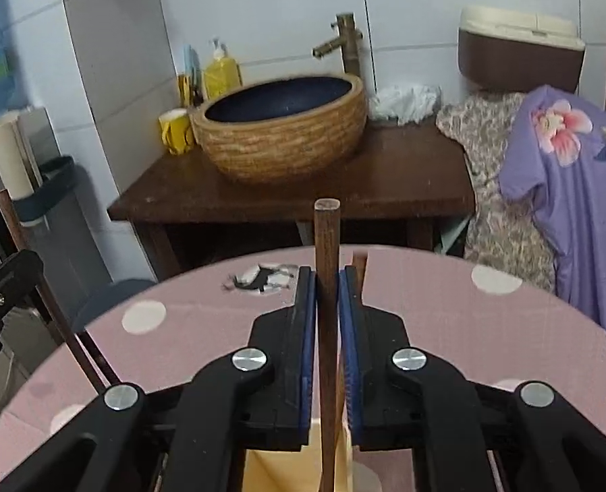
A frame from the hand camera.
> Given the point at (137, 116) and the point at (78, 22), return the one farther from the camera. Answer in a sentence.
The point at (137, 116) is further.
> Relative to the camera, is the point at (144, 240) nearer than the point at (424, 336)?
no
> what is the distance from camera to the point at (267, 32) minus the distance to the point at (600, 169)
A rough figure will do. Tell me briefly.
About 45 cm further away.
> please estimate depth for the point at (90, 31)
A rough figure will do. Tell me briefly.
About 78 cm.
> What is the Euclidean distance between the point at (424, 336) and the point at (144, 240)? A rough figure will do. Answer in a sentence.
I'd say 81 cm.
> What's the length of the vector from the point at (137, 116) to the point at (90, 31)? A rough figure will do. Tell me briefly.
About 27 cm, straight-line.
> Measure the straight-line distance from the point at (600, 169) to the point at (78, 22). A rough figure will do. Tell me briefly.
~111 cm
